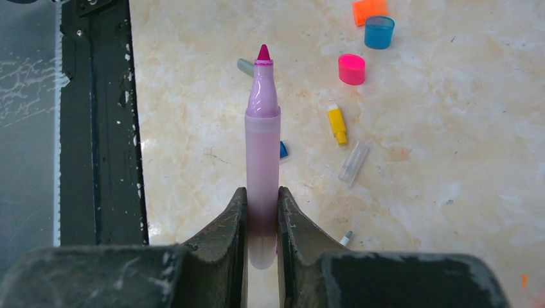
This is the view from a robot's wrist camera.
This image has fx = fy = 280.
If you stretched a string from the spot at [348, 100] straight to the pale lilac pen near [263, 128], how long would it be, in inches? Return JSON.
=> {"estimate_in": 7.8}
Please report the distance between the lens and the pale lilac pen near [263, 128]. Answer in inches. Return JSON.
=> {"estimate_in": 4.2}
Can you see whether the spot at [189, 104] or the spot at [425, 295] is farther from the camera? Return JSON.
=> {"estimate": "spot at [189, 104]"}
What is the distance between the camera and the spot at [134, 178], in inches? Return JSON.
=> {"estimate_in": 13.0}
